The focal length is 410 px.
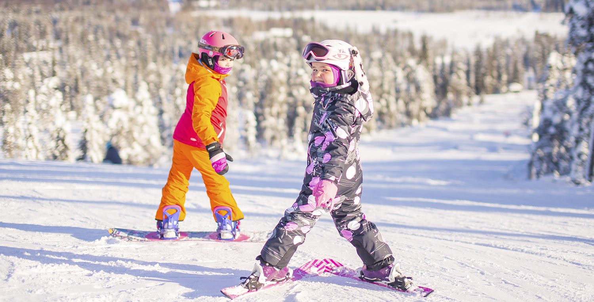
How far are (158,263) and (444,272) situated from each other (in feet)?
8.01

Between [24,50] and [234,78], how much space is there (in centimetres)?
3424

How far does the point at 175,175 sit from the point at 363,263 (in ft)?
6.70

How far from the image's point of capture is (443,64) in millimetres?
66688

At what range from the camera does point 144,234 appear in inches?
168

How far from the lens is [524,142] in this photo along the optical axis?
4447 cm

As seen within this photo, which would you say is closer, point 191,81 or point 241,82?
point 191,81

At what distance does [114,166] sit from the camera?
36.5ft

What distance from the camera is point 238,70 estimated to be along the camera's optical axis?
52.9 metres

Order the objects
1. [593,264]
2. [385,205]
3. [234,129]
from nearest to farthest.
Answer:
[593,264], [385,205], [234,129]

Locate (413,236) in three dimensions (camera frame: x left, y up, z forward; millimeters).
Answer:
(-1385, -1021, 4918)

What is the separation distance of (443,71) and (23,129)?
60229 millimetres

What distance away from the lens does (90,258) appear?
143 inches

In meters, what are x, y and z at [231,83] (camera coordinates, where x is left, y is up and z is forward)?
(7.68, 8.01, 48.69)

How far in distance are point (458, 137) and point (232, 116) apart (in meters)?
25.8

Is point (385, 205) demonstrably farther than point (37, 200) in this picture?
Yes

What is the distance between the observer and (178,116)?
41312 millimetres

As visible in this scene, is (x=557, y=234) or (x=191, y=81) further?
(x=557, y=234)

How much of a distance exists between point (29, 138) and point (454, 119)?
5415 cm

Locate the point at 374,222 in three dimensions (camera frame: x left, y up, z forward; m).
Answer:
(-1.09, -1.00, 5.79)

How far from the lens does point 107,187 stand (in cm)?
713

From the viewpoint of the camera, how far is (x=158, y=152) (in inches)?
1153

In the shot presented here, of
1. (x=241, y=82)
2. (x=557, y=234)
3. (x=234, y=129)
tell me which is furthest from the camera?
(x=241, y=82)
